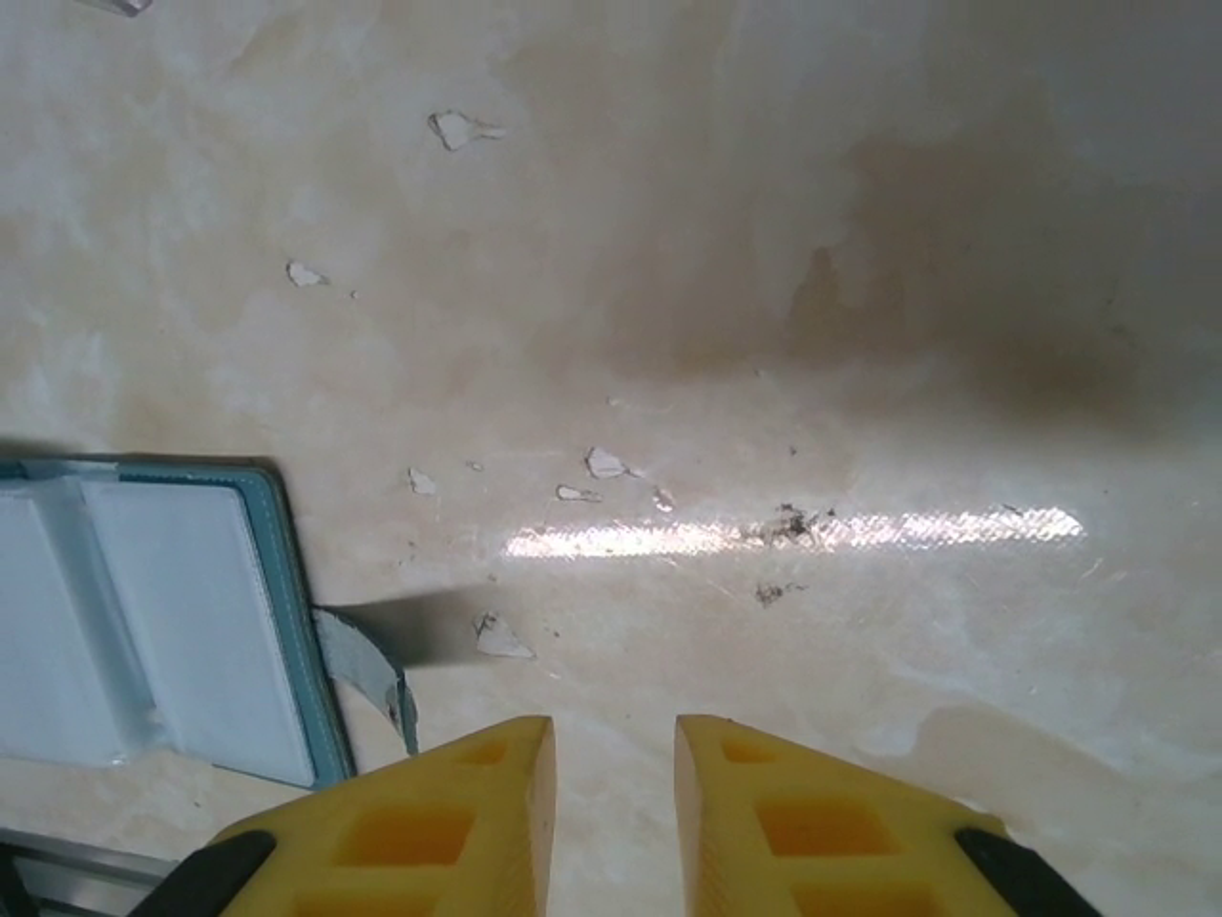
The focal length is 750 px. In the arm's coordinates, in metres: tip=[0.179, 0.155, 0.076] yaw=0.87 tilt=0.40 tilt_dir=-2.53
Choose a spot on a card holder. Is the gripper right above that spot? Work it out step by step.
Card holder: pixel (153, 612)
Spot straight below the gripper: (741, 531)
Offset right in the picture ≈ -0.168 m
Offset up in the picture ≈ -0.050 m
Picture right, in the arm's axes = (cos(yaw), sin(yaw)) = (cos(0.87), sin(0.87)) = (0.645, 0.764)
Picture up, in the arm's axes = (-sin(yaw), cos(yaw)) = (-0.764, 0.645)
Move = offset right × picture right + offset up × picture up = -0.168 × (0.645, 0.764) + (-0.050) × (-0.764, 0.645) = (-0.070, -0.161) m
New position = tip + move = (0.179, 0.155) + (-0.070, -0.161) = (0.109, -0.006) m
Length of the move = √((-0.070)² + (-0.161)²) = 0.176 m
Lined up (within 0.02 m)? 0.176 ≥ 0.02, so no
